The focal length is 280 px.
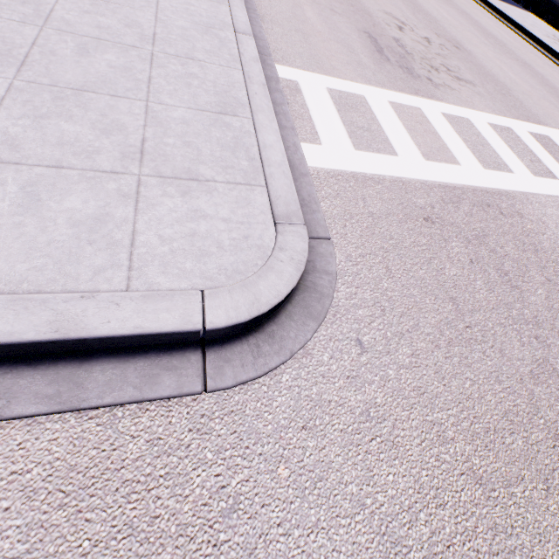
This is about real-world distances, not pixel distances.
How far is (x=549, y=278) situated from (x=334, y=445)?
4.14 metres

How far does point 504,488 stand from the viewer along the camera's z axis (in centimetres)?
231

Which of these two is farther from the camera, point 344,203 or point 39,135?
point 344,203

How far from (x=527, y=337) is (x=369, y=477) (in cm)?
266

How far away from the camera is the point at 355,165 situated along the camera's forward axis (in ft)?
13.8

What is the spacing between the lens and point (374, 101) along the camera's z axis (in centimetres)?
554

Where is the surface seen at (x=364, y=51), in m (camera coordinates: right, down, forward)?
(2.11, -5.66, 6.93)

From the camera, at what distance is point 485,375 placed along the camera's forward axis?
284cm

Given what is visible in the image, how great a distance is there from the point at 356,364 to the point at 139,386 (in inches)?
69.9

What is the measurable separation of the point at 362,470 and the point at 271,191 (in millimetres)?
2629

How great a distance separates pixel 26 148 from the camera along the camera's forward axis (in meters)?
2.47

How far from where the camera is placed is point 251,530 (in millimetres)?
1760

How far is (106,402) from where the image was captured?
1.85 m

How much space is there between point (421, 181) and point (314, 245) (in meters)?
2.64

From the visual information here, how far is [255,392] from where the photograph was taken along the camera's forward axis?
86.0 inches

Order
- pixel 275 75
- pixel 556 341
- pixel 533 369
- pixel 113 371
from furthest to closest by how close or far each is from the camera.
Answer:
1. pixel 275 75
2. pixel 556 341
3. pixel 533 369
4. pixel 113 371

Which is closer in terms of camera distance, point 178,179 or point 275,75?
point 178,179

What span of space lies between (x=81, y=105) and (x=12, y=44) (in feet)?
4.15

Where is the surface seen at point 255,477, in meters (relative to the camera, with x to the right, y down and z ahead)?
(-0.16, 1.35, 1.91)

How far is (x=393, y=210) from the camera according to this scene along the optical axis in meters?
3.87

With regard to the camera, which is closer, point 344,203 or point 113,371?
point 113,371

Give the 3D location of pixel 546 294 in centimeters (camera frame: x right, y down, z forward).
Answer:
(362, 21, 379)

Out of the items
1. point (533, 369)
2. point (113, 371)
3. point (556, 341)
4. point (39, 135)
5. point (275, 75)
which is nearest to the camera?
point (113, 371)
